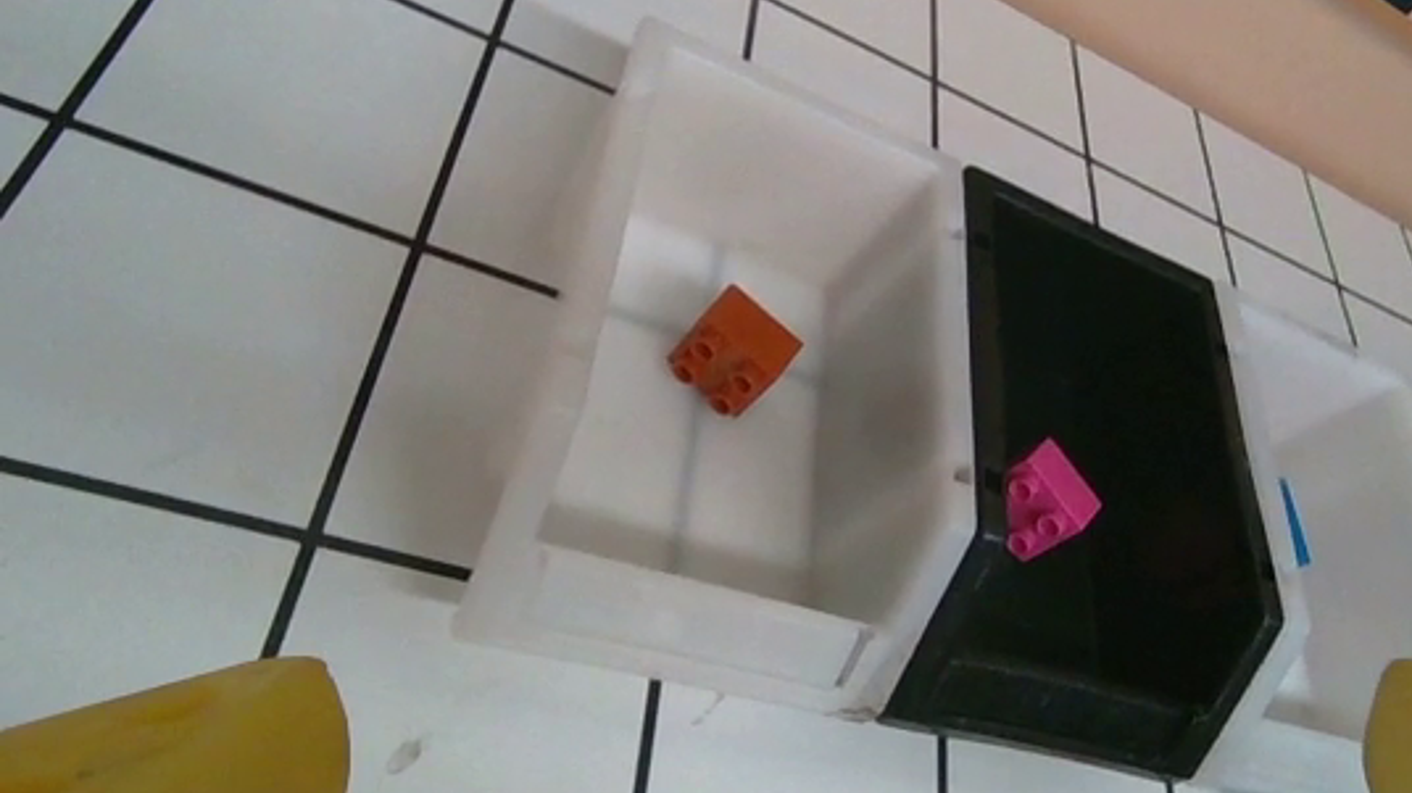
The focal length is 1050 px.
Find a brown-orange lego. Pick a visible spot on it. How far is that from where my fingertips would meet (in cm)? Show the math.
Where the fingertips would meet: at (853, 709), depth ≈ 9.4 cm
Brown-orange lego: at (733, 351), depth ≈ 33.7 cm
Ahead = object depth − fingertip depth = 33.7 − 9.4 = 24.3 cm
Right of the fingertips ≈ -3.5 cm
Down from the fingertips ≈ -2.7 cm
Straight-line distance = √(ahead² + right² + down²) = √(24.3² + (-3.5)² + (-2.7)²) = 24.7 cm
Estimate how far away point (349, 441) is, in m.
0.288
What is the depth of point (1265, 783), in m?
0.355
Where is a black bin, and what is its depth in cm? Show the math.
Position in the image: (1115, 646)
Edges: (1071, 753), (1145, 250)
Apparent size = √((1145 − 1071)² + (753 − 250)²) = 508 px
Actual size ≈ 18.2 cm
Depth = focal length × actual size ÷ apparent size = 1050 × 18.2 ÷ 508 = 37.6 cm
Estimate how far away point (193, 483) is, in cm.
26.3
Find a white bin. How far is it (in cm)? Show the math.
Position in the image: (765, 554)
Edges: (687, 680), (834, 108)
Apparent size = √((834 − 687)² + (680 − 108)²) = 591 px
Actual size ≈ 18.2 cm
Depth = focal length × actual size ÷ apparent size = 1050 × 18.2 ÷ 591 = 32.3 cm
